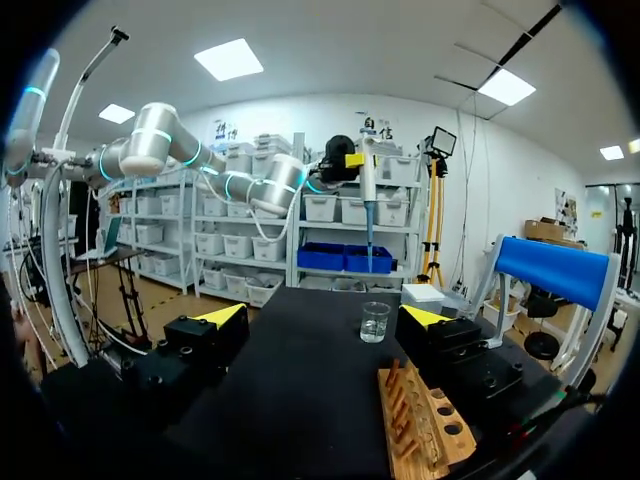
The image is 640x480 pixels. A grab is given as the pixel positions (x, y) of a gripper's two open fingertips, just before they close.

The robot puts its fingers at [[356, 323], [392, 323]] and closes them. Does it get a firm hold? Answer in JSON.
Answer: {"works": true}

